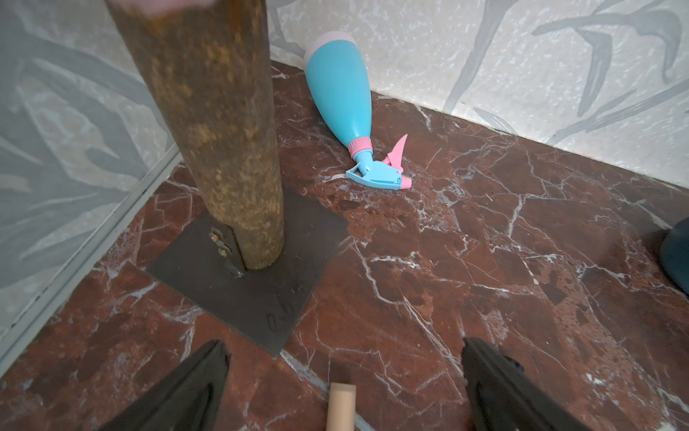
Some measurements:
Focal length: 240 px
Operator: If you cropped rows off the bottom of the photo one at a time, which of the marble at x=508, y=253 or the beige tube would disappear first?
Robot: The beige tube
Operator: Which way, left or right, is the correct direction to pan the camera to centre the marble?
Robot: Right
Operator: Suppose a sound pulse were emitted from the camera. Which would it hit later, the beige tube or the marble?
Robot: The marble
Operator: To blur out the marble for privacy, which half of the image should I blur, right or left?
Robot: Right
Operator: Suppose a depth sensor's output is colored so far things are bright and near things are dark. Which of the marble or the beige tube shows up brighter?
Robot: The marble
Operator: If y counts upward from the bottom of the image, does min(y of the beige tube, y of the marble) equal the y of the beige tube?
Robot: Yes
